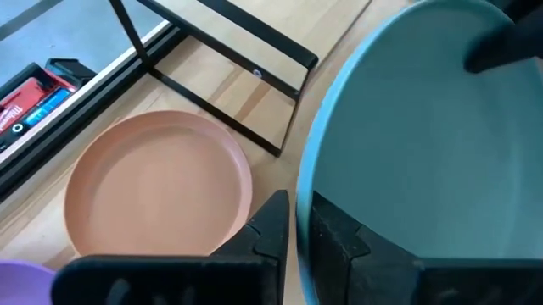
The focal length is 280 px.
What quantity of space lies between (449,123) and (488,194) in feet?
0.179

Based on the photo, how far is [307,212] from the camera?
3.54 inches

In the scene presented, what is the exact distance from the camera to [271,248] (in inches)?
2.45

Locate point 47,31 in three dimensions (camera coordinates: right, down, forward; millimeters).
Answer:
(-1171, -641, 1412)

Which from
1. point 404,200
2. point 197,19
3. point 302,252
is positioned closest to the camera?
point 302,252

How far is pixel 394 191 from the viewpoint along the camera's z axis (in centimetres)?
14.0

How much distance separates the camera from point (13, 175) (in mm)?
275

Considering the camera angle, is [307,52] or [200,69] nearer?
[307,52]

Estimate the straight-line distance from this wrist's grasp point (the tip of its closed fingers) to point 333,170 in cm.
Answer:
2.0

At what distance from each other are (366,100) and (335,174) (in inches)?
1.44

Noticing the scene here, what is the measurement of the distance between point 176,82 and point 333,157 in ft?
0.980

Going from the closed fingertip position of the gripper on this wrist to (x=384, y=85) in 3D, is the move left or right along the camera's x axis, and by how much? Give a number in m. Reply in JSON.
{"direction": "right", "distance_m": 0.041}

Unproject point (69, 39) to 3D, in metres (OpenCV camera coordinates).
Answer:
(-1.058, -0.599, 1.408)

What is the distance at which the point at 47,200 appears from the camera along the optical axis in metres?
0.285

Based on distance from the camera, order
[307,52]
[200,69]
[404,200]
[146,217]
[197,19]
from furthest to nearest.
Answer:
[200,69] → [146,217] → [197,19] → [307,52] → [404,200]

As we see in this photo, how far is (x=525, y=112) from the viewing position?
0.544 feet

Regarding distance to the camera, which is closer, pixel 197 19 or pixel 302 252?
pixel 302 252

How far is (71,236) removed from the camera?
0.848 feet

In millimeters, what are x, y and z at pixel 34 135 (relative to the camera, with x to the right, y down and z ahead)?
(-256, -20, 291)

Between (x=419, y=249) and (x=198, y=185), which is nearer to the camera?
(x=419, y=249)

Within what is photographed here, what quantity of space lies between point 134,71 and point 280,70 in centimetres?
22.9

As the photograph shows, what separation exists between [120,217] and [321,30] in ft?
0.881

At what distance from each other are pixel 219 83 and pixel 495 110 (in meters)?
0.294

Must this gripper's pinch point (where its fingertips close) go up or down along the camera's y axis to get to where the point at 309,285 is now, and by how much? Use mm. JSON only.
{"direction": "down", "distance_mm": 24}

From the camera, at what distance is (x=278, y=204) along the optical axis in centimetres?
8.9

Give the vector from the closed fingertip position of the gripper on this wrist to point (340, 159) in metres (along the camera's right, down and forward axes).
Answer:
(0.019, -0.017, 0.007)

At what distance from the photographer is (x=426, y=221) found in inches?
5.91
